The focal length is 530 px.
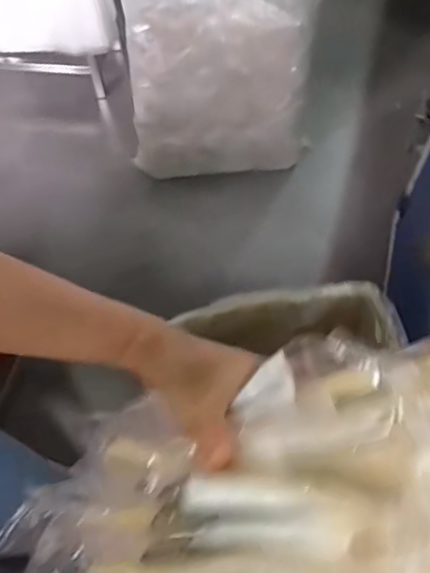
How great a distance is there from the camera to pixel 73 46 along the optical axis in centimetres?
178.3

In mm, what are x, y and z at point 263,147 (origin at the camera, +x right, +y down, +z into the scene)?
(146, -439, 1669)

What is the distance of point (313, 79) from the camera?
1.632 meters

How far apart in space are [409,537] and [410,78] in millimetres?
2048

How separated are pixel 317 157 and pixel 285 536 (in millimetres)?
1565

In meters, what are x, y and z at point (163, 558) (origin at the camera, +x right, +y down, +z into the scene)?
(-0.029, 0.150, 0.286)

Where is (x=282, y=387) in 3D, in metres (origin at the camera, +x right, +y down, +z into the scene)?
(0.038, 0.057, 0.300)

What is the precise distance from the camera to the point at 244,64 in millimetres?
1383

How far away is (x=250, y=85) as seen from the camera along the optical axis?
143.6cm

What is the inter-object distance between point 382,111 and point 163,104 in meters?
0.954

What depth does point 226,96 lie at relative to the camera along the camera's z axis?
1.459 metres

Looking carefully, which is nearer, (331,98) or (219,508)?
(219,508)

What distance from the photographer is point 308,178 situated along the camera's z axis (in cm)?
170.3

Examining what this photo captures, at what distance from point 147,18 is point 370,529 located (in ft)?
4.365

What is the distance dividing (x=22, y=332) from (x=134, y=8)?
1.204m

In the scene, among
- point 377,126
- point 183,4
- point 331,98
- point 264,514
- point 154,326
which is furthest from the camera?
point 377,126

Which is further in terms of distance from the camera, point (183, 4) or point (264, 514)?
point (183, 4)

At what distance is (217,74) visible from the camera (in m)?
1.401

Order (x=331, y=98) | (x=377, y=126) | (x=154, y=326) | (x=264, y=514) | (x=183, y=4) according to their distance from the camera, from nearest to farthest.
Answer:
(x=264, y=514) < (x=154, y=326) < (x=183, y=4) < (x=331, y=98) < (x=377, y=126)

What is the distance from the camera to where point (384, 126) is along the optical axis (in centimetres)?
200.8

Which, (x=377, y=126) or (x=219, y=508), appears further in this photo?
(x=377, y=126)

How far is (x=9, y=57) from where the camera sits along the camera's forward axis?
1.857 meters

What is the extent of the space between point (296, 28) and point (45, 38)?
915 mm
